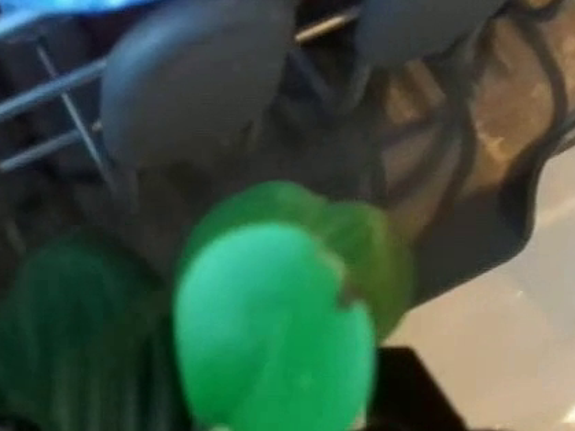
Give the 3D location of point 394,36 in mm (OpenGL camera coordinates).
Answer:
(23, 38, -225)

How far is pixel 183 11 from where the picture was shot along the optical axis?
0.569 ft

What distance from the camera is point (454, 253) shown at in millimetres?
282

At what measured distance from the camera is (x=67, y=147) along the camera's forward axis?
0.942 feet

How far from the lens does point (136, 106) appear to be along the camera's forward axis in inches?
7.30

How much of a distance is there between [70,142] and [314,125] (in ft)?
0.230

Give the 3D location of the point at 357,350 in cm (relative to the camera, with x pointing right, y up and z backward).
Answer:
(1.0, -1.9, -14.2)

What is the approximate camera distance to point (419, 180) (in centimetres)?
29.1

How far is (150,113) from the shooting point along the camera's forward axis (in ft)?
0.620

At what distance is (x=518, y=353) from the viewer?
0.476m

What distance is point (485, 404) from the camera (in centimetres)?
48.8

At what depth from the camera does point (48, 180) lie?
0.943 ft

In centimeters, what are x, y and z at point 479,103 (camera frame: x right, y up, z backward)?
(5.5, 3.2, -30.4)
